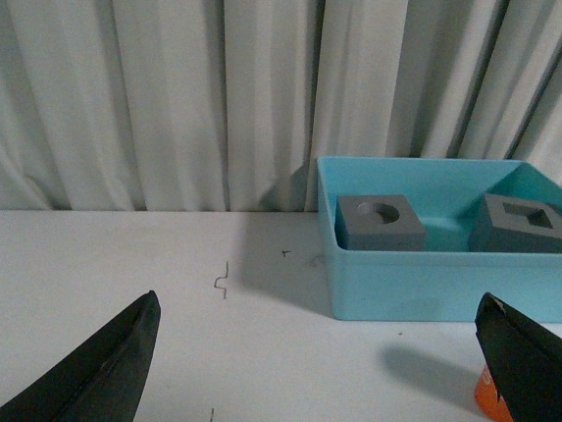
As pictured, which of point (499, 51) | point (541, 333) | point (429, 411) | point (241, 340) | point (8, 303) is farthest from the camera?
point (499, 51)

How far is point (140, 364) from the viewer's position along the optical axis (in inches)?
3.46

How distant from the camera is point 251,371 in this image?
385 millimetres

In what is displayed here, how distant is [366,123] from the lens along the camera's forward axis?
55.5 cm

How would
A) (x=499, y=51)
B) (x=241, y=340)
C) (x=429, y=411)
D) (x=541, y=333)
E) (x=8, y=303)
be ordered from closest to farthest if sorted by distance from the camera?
(x=541, y=333), (x=429, y=411), (x=241, y=340), (x=8, y=303), (x=499, y=51)

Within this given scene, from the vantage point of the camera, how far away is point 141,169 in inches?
23.14

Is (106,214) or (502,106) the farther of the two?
(106,214)

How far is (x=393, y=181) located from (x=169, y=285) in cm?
35.8

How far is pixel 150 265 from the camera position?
52.2 cm

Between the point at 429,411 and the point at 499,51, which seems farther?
the point at 499,51

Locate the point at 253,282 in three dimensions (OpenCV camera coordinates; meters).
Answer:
(-0.035, 0.090, 0.497)

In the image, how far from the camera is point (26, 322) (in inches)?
17.08

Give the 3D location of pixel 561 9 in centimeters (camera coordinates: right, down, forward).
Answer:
(33.9, -24.4, 47.9)

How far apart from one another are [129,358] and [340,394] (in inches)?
12.98

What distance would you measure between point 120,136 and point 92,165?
62 millimetres

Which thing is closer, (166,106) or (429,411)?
(429,411)

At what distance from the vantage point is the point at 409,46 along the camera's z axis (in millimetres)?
516

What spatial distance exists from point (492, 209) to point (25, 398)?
20.82 inches

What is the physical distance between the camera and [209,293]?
479mm

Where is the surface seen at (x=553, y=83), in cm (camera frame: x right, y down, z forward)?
(37.5, -17.5, 54.2)

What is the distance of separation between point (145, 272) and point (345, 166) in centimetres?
31.9

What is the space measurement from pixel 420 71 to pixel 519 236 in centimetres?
25.0

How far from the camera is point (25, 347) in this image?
404 millimetres
